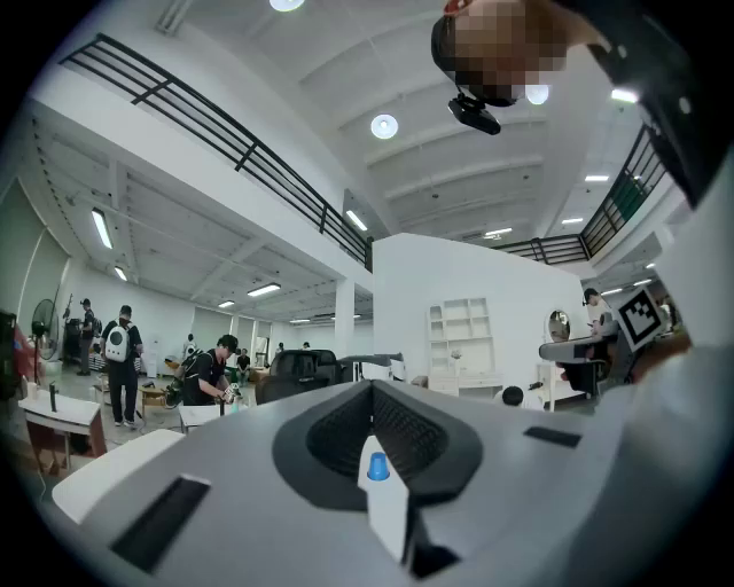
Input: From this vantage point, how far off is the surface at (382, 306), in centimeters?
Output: 344.0 centimeters.
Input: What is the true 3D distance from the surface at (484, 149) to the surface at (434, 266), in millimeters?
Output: 4192 millimeters.
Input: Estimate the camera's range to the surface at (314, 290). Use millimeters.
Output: 3949 millimeters.
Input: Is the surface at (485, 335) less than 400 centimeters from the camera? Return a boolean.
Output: True
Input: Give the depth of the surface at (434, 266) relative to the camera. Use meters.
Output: 3.127 meters.
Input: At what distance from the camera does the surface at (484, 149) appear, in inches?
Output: 137.2 inches.
